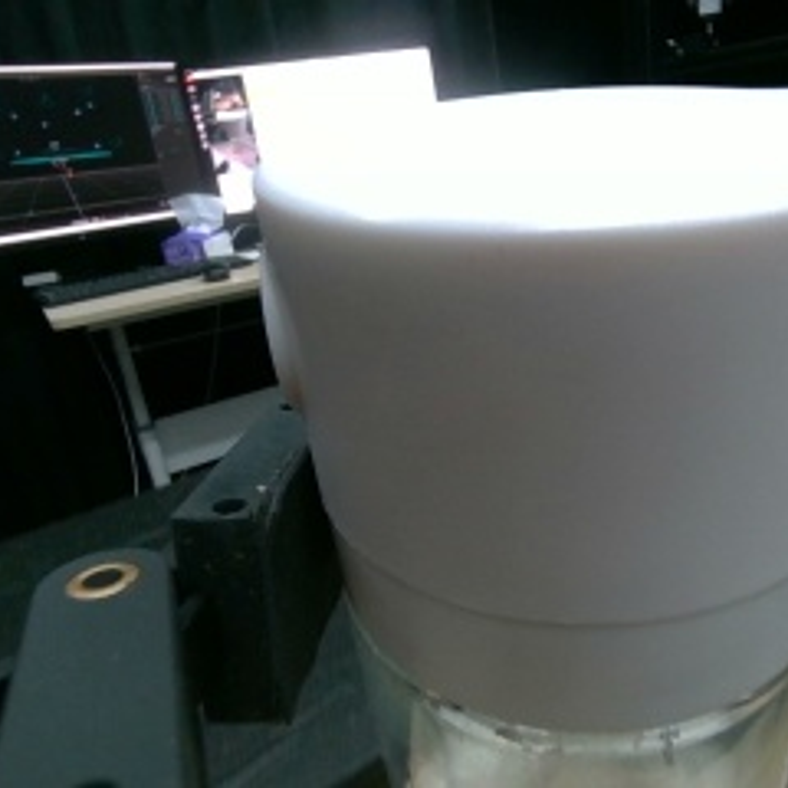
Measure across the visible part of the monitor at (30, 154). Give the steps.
Physical size ≈ 35.0 cm
Endpoints: (20, 68), (41, 241)
Size in the image = √((41 - 20)² + (241 - 68)²) = 174 px
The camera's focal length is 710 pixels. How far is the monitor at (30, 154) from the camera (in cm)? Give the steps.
Distance = focal length × physical size / size in the image = 710 × 35.0 / 174 = 142.8 cm
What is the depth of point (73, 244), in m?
1.651
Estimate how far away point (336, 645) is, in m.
0.198
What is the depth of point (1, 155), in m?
1.454
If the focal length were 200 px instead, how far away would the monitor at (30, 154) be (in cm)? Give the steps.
Distance = focal length × physical size / size in the image = 200 × 35.0 / 174 = 40.2 cm
